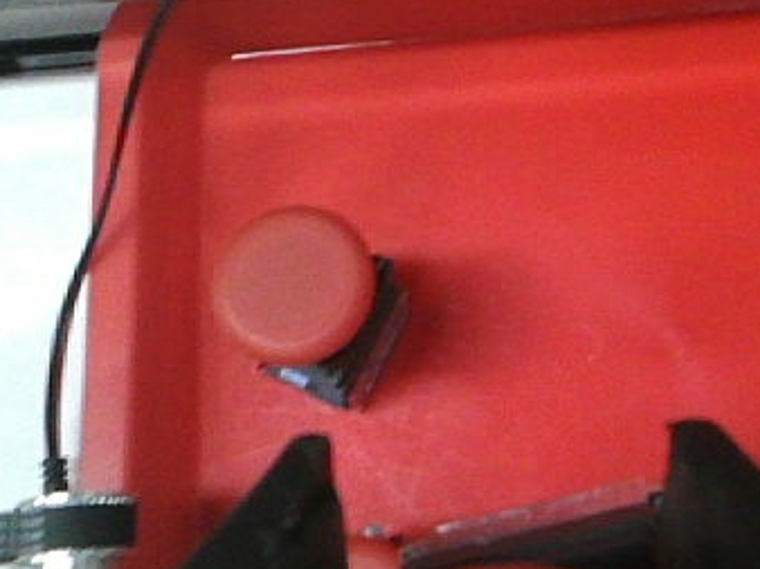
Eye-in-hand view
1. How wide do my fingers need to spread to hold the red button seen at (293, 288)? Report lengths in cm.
3.7 centimeters
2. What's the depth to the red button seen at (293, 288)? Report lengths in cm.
25.9 centimeters
